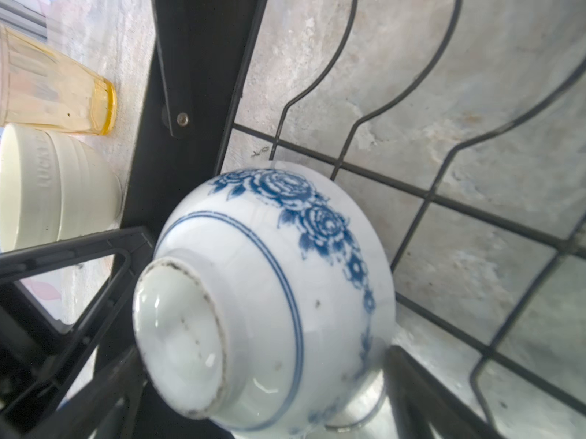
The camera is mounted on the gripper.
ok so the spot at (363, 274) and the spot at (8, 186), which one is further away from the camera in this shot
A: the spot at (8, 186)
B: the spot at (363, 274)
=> A
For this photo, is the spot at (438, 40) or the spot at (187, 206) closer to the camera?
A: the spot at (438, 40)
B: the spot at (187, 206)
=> B
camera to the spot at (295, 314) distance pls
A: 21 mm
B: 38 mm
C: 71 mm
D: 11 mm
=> C
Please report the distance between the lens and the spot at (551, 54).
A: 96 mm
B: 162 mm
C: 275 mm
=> A
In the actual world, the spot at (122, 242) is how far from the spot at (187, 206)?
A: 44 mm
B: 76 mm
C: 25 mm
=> A
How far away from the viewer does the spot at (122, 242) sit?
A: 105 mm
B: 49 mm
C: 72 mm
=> A
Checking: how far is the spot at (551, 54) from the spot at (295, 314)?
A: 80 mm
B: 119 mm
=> B
